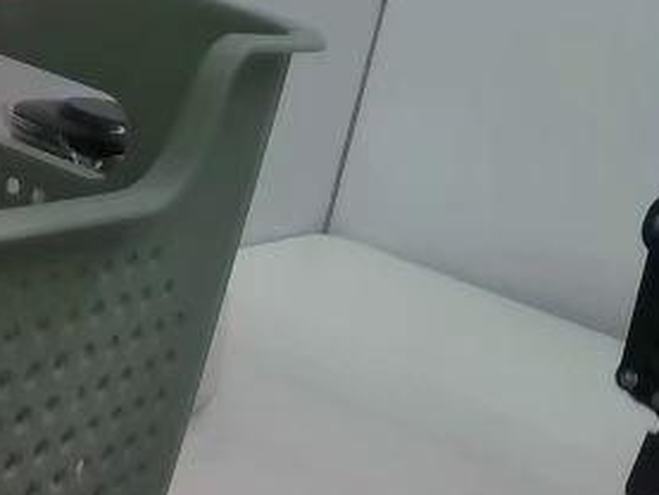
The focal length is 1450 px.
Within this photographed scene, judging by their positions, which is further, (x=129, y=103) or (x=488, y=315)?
(x=488, y=315)

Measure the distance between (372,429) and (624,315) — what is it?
31.5 cm

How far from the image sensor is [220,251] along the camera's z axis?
377 mm

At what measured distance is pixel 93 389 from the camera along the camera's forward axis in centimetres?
33.9

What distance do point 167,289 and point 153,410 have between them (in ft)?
0.115

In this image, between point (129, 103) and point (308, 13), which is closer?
point (129, 103)

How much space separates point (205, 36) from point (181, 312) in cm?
9.2

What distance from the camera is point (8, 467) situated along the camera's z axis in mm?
322

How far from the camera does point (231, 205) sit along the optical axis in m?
0.373

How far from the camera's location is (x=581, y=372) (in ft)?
2.727

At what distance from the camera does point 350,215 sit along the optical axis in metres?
0.997

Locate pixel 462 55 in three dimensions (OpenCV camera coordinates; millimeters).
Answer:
(88, -127, 951)

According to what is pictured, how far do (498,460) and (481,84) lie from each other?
34.7cm

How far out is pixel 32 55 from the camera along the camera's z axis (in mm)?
449

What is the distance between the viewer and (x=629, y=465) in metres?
0.707

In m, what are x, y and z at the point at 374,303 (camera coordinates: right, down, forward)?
(0.027, 0.033, 0.861)

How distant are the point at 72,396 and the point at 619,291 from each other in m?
0.642

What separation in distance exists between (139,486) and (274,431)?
0.849ft

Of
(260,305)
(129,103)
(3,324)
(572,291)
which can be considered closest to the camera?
(3,324)

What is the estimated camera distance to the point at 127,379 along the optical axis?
35.4 cm

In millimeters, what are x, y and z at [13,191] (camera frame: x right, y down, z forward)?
(-97, -18, 457)

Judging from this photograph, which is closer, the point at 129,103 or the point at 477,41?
the point at 129,103

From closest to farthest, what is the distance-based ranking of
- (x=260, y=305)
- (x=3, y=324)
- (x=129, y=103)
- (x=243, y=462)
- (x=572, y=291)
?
(x=3, y=324) < (x=129, y=103) < (x=243, y=462) < (x=260, y=305) < (x=572, y=291)
